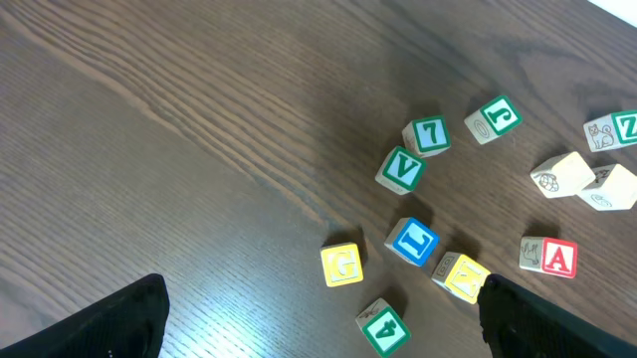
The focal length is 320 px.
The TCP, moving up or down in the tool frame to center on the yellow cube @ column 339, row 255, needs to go 3.9 inches down.
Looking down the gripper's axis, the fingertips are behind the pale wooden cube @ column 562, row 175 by 7.2 inches.
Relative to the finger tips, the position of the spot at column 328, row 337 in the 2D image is lower.
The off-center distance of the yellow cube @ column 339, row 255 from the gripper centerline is 0.6 inches right.
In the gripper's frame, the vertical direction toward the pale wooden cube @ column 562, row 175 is down.
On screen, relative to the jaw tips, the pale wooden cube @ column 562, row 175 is higher.
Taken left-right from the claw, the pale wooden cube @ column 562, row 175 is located 8.3 inches right.
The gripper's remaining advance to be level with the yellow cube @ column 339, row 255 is 5.4 inches.
